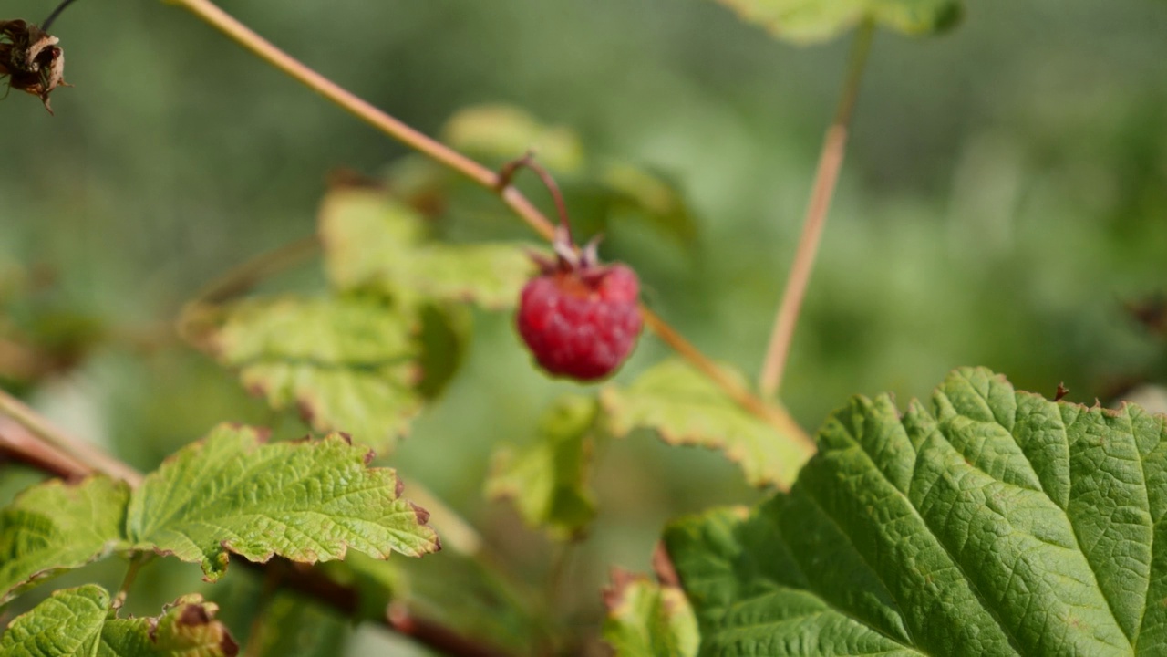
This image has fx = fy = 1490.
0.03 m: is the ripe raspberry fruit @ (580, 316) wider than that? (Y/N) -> N
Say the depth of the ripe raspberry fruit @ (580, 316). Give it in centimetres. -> 20.5 cm
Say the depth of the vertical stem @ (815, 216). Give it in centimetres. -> 24.4 cm
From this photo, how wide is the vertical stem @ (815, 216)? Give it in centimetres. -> 0.3 cm
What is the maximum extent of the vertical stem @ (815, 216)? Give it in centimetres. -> 6.3 cm
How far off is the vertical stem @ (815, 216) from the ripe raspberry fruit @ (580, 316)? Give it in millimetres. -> 56 mm
